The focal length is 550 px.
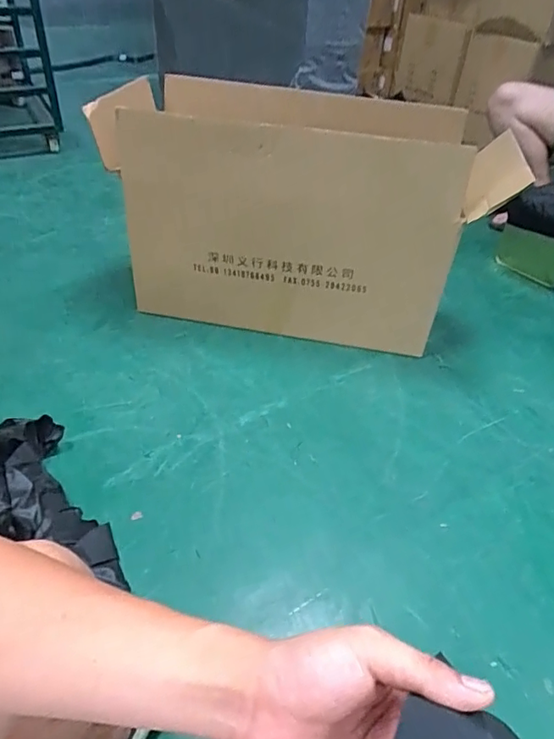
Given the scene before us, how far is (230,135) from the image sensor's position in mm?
1190

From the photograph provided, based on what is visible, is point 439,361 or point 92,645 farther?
point 439,361

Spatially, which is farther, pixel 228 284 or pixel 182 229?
pixel 182 229

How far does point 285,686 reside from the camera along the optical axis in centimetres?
28.6

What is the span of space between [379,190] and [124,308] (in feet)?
2.372

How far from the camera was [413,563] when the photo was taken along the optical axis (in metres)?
0.991

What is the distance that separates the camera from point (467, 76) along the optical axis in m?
2.280

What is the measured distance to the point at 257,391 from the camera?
128.5 centimetres

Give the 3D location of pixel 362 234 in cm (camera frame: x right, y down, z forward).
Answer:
(19.7, -30.9, 125.1)

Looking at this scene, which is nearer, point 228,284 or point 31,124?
point 228,284

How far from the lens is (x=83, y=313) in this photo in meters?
1.455

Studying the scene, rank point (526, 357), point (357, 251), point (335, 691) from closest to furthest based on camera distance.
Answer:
point (335, 691)
point (357, 251)
point (526, 357)

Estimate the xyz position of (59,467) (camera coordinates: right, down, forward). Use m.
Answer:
(-0.429, 0.193, 1.081)

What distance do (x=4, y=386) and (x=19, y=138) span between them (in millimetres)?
1442

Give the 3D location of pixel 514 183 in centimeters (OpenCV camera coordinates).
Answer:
(48.9, -38.3, 112.6)

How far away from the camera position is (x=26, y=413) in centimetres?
119.8

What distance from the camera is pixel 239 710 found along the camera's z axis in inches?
11.58

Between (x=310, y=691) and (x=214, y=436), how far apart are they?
91.1 cm

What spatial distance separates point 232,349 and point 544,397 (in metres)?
0.776

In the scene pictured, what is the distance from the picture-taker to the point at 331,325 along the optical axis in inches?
54.68

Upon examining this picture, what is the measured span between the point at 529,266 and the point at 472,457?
81.7 cm

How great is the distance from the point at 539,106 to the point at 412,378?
3.636 ft

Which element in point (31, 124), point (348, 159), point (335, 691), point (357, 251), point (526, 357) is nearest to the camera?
point (335, 691)
